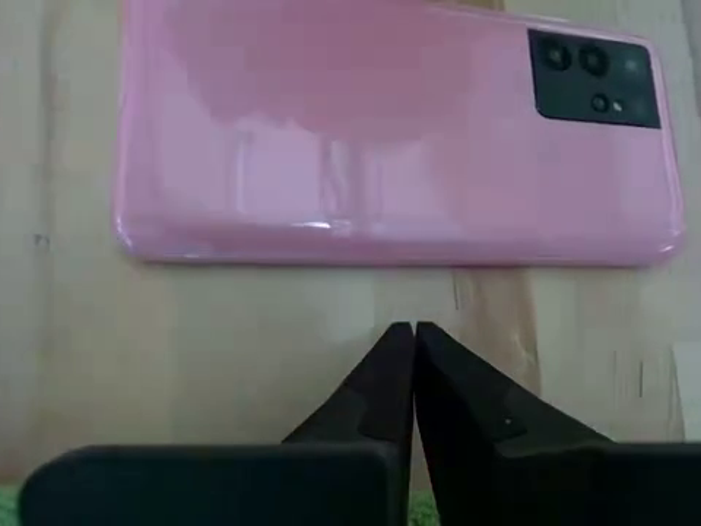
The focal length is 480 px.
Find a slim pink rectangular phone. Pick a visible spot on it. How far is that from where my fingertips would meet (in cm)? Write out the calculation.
Where the fingertips would meet: at (415, 346), depth ≈ 10.9 cm
Slim pink rectangular phone: at (359, 132), depth ≈ 11.8 cm
Forward = object depth - fingertip depth = 11.8 - 10.9 = 0.9 cm
Right of the fingertips ≈ -1.3 cm
Down from the fingertips ≈ -5.1 cm
Total distance = √(forward² + right² + down²) = √(0.9² + (-1.3)² + (-5.1)²) = 5.3 cm
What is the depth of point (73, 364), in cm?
10.1
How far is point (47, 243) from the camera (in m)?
0.104
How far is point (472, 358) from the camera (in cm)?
8.3
